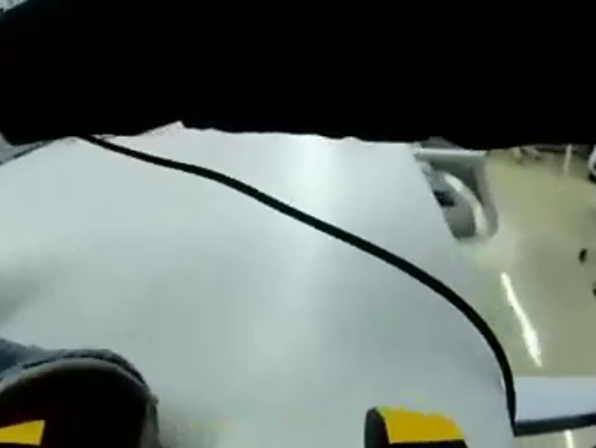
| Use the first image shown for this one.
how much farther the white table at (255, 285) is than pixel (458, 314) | 39 mm |
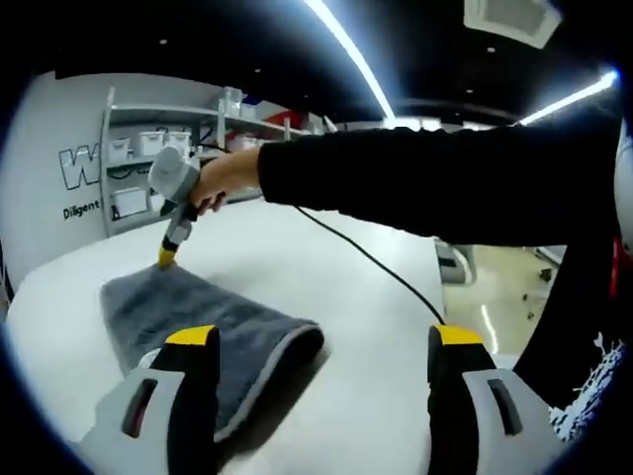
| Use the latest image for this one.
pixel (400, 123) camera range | 5205 mm |
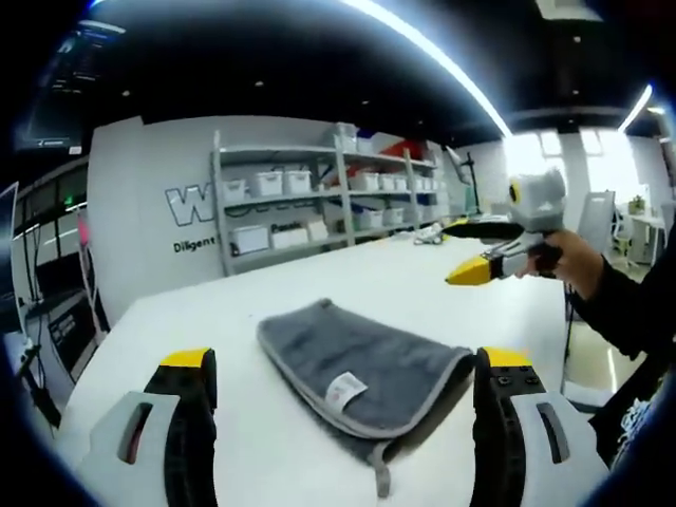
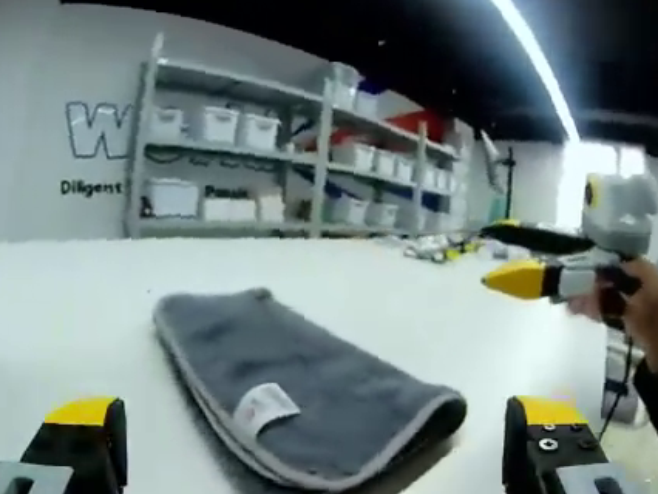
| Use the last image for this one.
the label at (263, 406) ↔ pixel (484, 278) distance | 184 mm |
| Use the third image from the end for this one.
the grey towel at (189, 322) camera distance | 185 mm |
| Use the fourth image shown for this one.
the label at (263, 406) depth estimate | 197 mm |
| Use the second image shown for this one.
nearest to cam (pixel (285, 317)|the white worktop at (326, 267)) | Pixel (285, 317) |
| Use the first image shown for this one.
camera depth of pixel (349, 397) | 146 mm |
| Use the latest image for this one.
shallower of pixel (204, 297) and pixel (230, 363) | Pixel (230, 363) |
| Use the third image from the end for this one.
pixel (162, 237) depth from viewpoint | 593 mm |
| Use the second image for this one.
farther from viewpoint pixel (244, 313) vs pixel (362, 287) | Pixel (362, 287) |
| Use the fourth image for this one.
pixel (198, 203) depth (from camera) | 2498 mm |
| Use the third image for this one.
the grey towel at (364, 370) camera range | 243 mm |
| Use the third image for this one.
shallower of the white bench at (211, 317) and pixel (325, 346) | Pixel (325, 346) |
